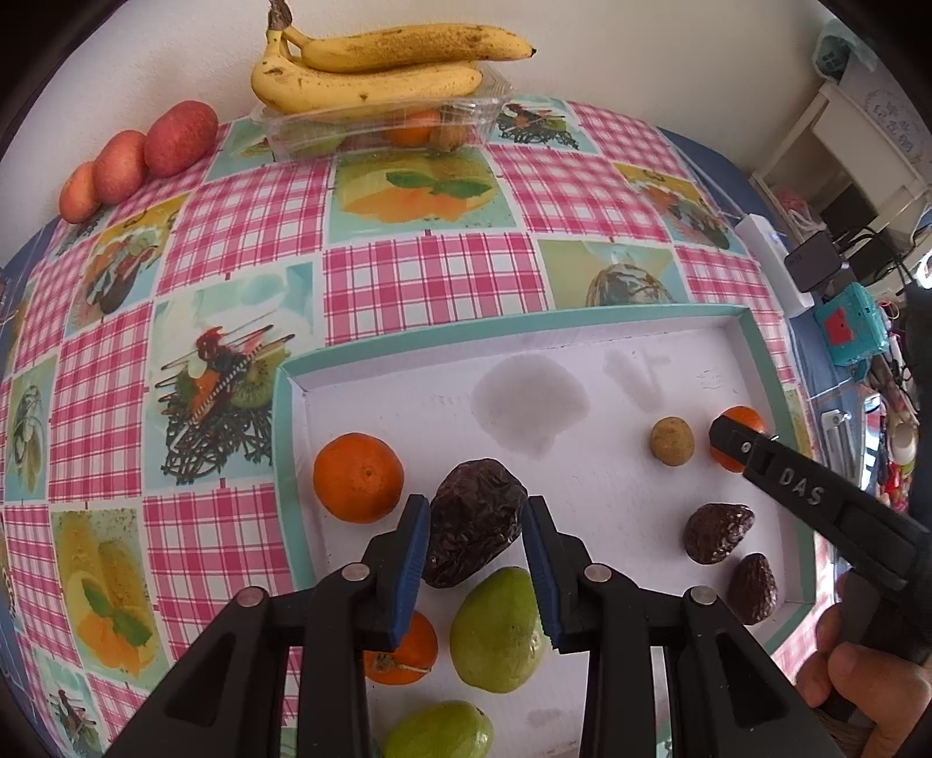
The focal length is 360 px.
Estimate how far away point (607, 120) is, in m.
0.287
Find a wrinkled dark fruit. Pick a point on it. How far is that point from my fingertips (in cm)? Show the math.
Where the fingertips would meet: pixel (471, 503), depth ~ 13.1 cm
Wrinkled dark fruit: pixel (477, 504), depth ~ 12.0 cm
Ahead = object depth - fingertip depth = 12.0 - 13.1 = -1.1 cm
Right of the fingertips ~ 0.2 cm
Down from the fingertips ~ -0.3 cm
Total distance = sqrt(ahead**2 + right**2 + down**2) = sqrt((-1.1)**2 + 0.2**2 + (-0.3)**2) = 1.2 cm
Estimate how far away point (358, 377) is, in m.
0.161
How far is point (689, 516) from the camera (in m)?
0.171
